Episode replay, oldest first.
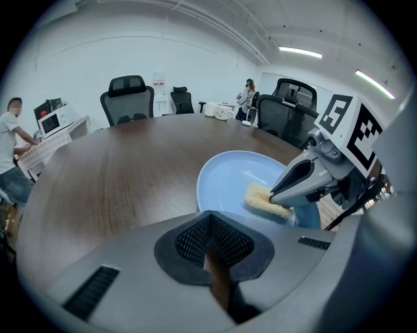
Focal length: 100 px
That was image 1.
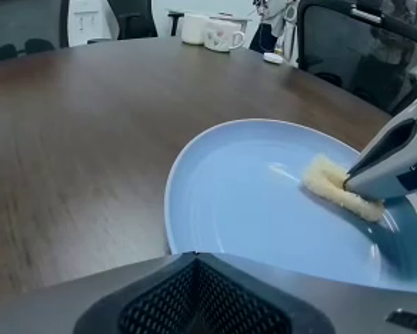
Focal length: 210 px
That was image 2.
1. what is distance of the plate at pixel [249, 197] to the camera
20.4 cm.
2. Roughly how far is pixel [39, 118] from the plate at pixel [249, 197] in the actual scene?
28.6 cm.
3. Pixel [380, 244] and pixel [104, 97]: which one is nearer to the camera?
Pixel [380, 244].
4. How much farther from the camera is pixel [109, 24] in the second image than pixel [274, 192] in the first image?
183.9 cm.
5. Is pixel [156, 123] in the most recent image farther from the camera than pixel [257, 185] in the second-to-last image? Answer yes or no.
Yes.
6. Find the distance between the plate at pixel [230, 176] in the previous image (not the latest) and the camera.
21.8 cm.
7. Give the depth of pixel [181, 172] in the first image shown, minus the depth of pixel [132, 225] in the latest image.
4.9 cm.
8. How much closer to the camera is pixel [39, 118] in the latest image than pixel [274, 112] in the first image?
40.5 cm.
